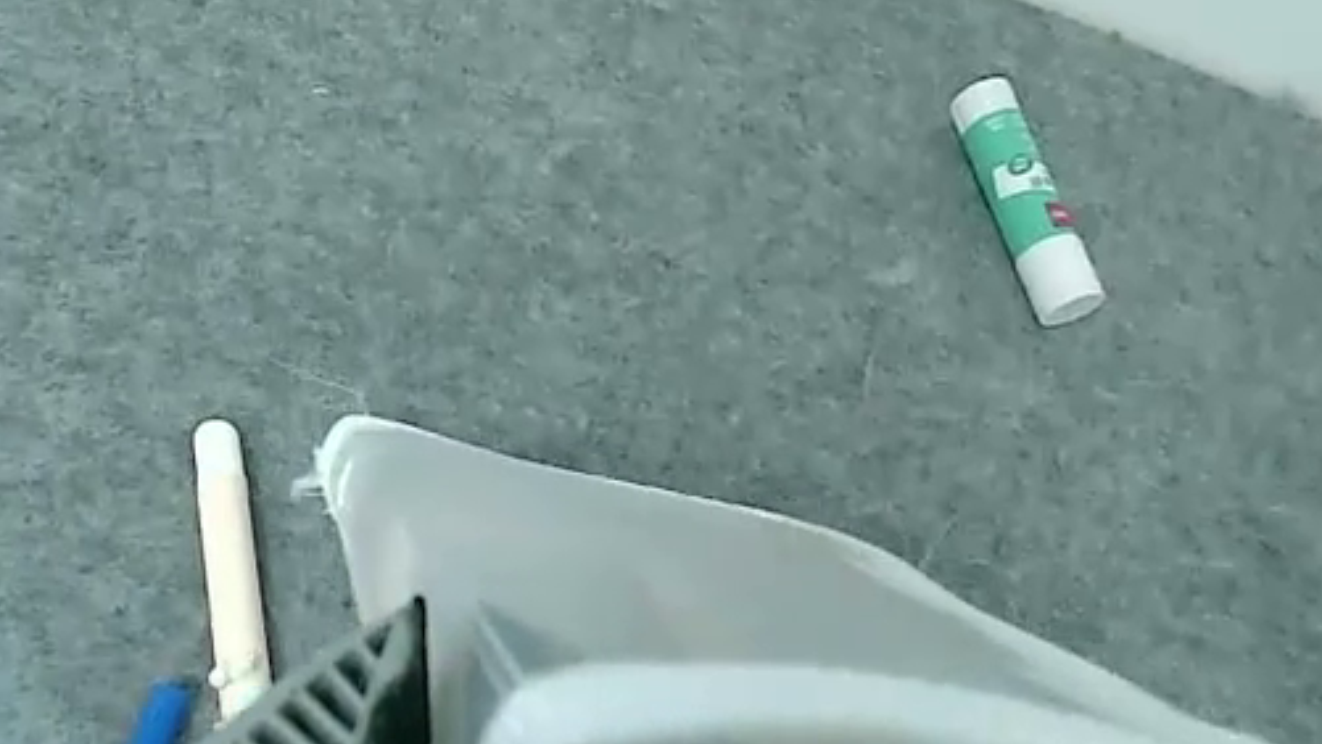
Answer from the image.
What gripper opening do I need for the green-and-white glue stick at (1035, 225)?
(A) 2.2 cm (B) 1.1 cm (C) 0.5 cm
A
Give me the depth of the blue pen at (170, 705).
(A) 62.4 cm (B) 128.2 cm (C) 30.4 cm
C
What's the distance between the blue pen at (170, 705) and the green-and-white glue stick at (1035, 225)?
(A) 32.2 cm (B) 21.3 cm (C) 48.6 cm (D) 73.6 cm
A
